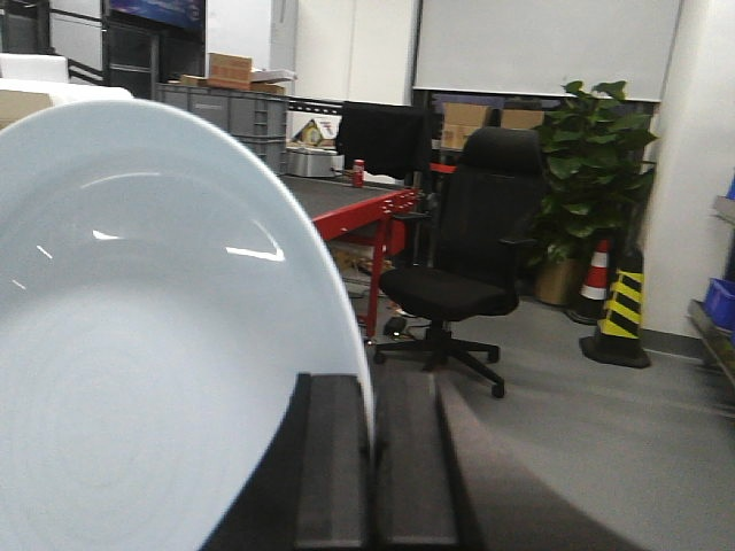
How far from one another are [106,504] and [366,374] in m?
0.091

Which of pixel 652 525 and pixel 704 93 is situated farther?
pixel 704 93

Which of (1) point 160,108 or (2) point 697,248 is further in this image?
(2) point 697,248

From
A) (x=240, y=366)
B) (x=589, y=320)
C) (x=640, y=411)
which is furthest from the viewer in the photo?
(x=589, y=320)

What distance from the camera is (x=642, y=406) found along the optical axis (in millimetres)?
2416

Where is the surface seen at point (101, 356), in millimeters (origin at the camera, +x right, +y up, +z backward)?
(-79, -30, -170)

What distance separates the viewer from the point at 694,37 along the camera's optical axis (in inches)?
111.00

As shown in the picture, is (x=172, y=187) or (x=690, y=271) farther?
(x=690, y=271)

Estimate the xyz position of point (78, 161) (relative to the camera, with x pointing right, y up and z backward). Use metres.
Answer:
(-0.087, 0.028, -0.171)

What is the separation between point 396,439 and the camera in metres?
0.097

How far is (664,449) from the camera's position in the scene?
6.908ft

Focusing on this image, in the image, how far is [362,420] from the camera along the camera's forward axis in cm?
10.0

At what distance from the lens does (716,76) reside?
269.3 cm

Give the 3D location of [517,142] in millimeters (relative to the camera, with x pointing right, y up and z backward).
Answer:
(623, 472, -2384)

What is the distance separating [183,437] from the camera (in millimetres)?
159

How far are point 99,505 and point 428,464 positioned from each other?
112mm

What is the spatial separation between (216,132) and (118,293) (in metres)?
0.059

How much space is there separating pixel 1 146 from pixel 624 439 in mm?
2360

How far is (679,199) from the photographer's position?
111.82 inches

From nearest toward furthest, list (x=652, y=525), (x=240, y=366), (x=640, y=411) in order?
(x=240, y=366) < (x=652, y=525) < (x=640, y=411)

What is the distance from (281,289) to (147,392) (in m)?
0.052

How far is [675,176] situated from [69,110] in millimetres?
3131

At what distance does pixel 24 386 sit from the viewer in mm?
170
